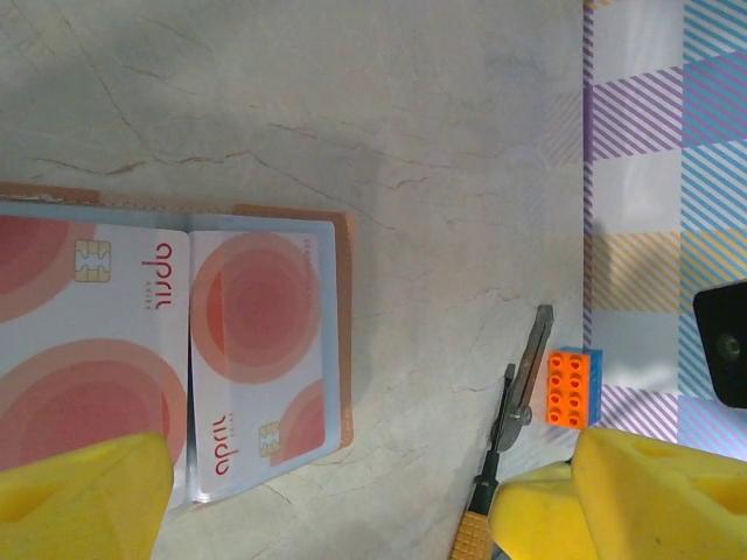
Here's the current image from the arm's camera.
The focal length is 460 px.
In the comparison of the small screwdriver and the orange brick, the gripper's nearest is the small screwdriver.
